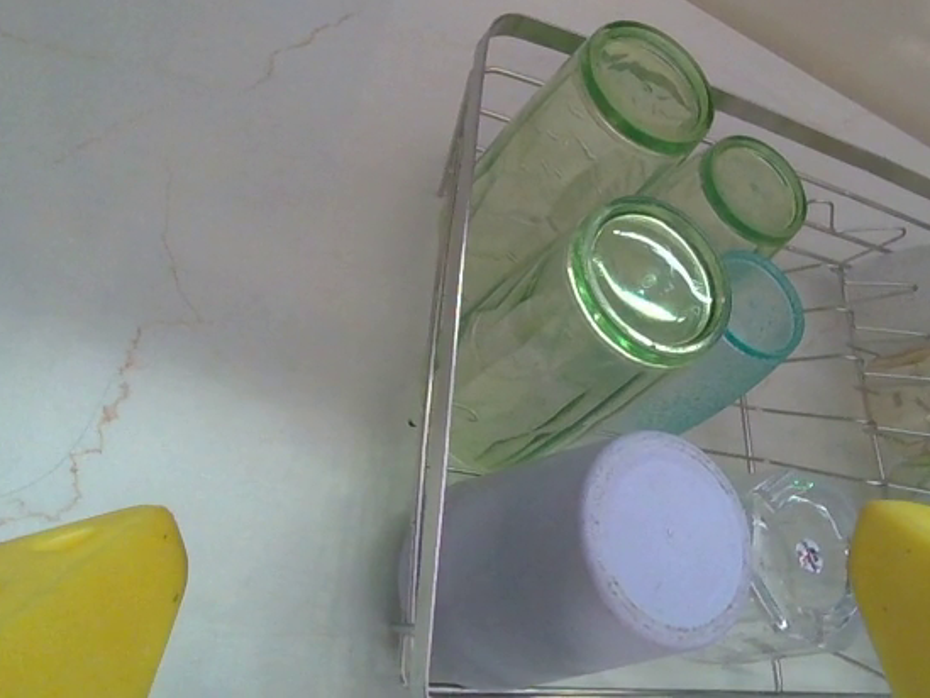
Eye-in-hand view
The lavender cup near (639, 546) has a depth from the camera of 0.178 m.
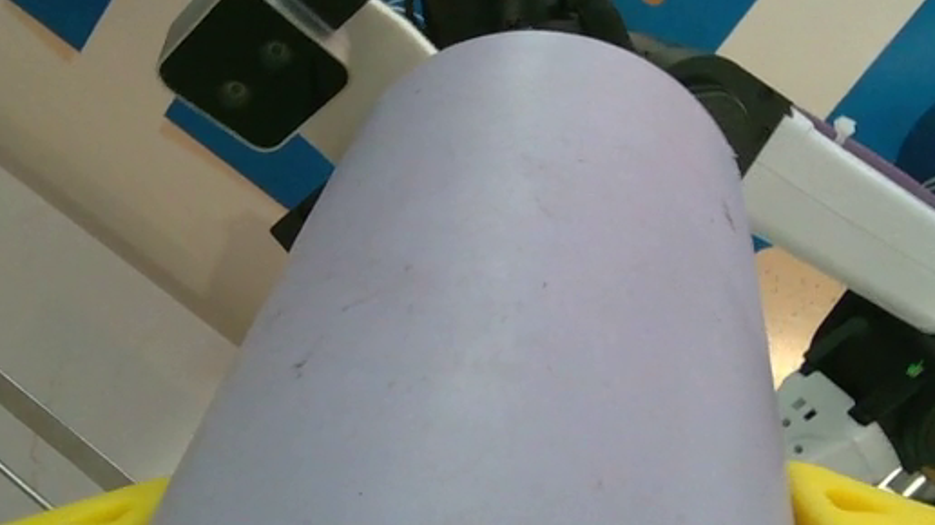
The cup near (511, 355) has a depth from the camera of 0.070 m.
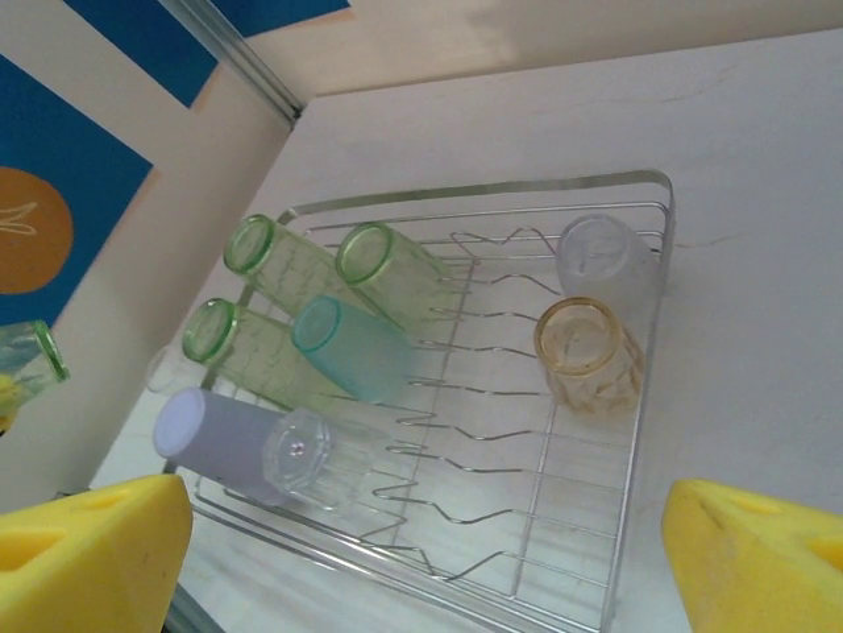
The silver dish rack near (669, 218) has a depth from the camera of 0.440 m.
